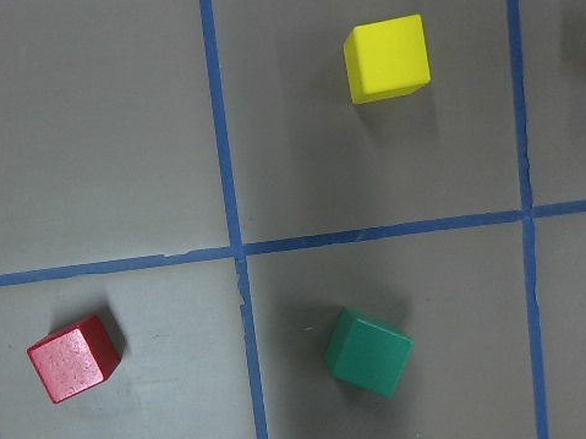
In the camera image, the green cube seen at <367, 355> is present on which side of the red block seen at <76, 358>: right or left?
right
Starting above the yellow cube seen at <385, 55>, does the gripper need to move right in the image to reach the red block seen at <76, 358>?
no
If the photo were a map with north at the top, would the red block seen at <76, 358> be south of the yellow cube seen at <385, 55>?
yes
